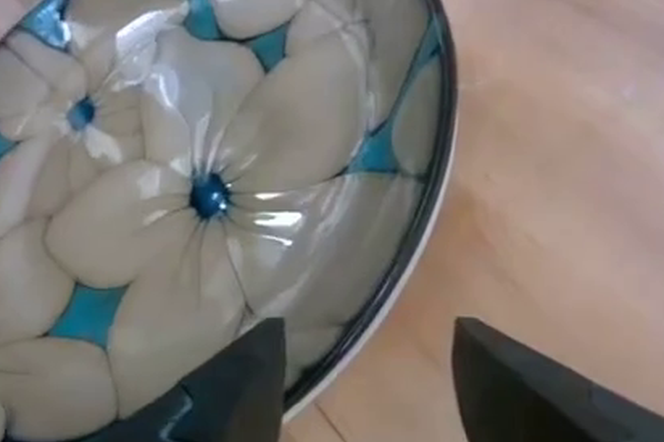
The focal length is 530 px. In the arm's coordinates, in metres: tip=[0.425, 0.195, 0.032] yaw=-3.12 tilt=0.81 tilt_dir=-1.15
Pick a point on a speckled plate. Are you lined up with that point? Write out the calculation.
Speckled plate: at (184, 175)
Where the gripper would land if lowered vertically: (434, 368)
Gap right in the picture ~ -0.080 m
Gap up in the picture ~ 0.068 m
Picture right, in the arm's axes = (cos(yaw), sin(yaw)) = (cos(-3.12), sin(-3.12)) = (-1.000, -0.022)
Picture up, in the arm's axes = (-sin(yaw), cos(yaw)) = (0.022, -1.000)
Move = gap right * picture right + gap up * picture up = -0.080 * (-1.000, -0.022) + 0.068 * (0.022, -1.000) = (0.081, -0.066) m
Target = tip + move = (0.425, 0.195) + (0.081, -0.066) = (0.506, 0.129) m
Distance to move = sqrt(0.081**2 + (-0.066)**2) = 0.104 m
Lined up (within 0.02 m)? 0.104 >= 0.02, so no
